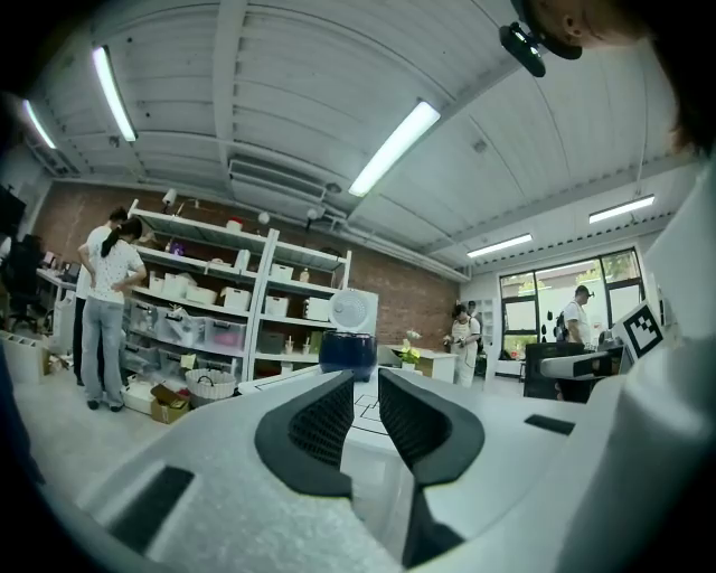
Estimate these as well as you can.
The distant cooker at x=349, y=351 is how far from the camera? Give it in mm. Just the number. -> 700
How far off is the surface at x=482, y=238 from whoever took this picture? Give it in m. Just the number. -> 3.00
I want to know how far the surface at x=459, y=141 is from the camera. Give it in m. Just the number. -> 1.28
